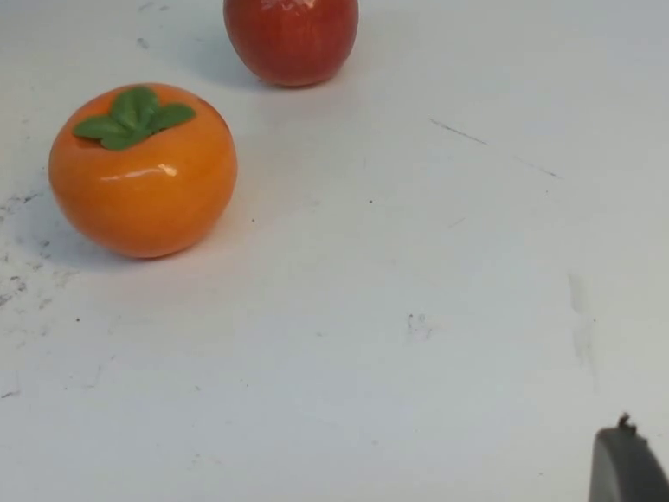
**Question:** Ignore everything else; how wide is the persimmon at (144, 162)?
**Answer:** about 82mm

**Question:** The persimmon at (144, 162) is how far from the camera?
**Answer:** about 333mm

